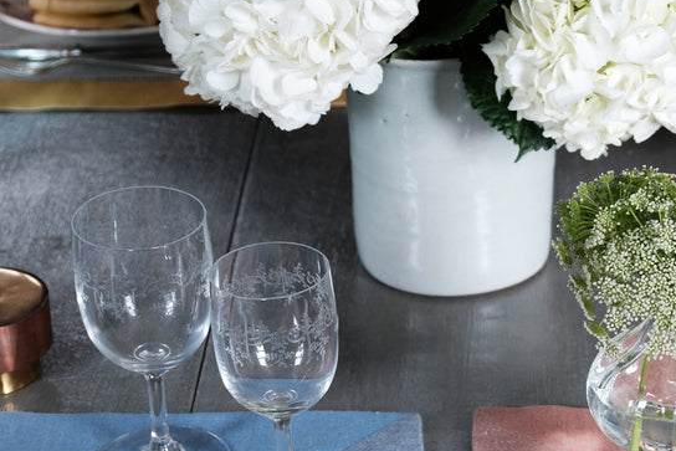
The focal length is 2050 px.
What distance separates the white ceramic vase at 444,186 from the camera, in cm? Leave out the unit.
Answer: 132.1
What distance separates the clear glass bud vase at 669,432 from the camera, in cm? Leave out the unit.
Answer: 112.4
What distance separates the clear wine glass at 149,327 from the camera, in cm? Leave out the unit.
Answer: 115.8
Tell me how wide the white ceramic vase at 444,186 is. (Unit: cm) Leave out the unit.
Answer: 14.0
